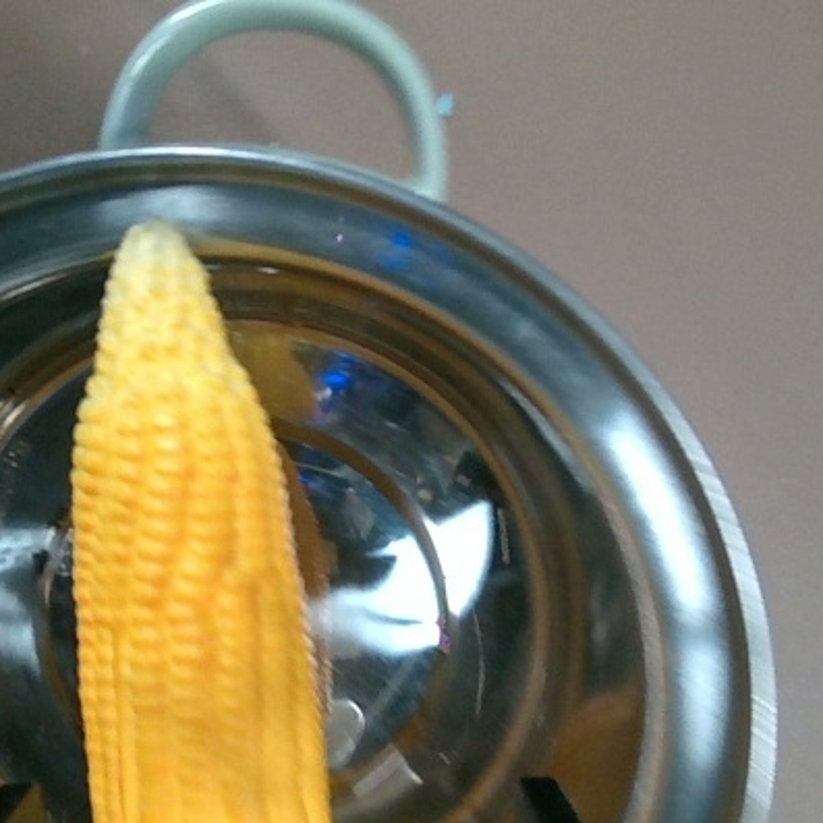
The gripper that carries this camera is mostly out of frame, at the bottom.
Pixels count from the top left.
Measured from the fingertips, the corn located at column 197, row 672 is 3 cm away.
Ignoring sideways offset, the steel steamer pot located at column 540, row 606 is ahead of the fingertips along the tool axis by 8 cm.
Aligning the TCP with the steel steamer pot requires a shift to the right.
